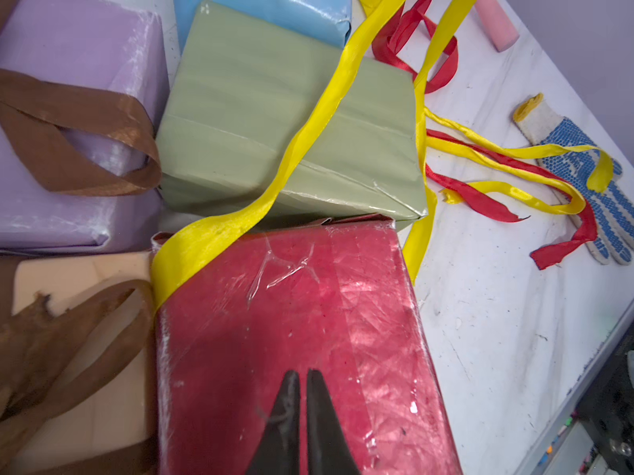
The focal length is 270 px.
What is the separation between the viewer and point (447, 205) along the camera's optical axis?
0.920ft

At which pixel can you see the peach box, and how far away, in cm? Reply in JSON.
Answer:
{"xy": [102, 276], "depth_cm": 12.0}

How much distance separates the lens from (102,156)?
0.392ft

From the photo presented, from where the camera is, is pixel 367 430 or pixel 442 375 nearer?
pixel 367 430

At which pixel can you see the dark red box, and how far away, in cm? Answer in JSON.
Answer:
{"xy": [305, 309], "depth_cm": 13.3}

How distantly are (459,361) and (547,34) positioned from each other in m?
0.541

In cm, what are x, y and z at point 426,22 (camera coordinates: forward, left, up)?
(33.8, -13.8, 25.5)

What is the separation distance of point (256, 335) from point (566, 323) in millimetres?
328

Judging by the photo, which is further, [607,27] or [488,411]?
[607,27]

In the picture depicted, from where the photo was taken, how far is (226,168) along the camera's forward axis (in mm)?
152

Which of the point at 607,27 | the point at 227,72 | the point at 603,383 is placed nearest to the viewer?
the point at 227,72

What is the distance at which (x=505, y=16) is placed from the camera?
365mm

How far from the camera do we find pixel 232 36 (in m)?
0.181

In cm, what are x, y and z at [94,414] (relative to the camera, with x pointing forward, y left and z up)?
(10.7, 9.1, -6.8)

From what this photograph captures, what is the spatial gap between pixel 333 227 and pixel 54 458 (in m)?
0.148

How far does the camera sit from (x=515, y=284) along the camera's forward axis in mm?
278

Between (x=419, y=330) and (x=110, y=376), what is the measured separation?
0.482ft

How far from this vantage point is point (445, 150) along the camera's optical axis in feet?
0.980

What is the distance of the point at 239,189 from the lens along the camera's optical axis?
154 mm
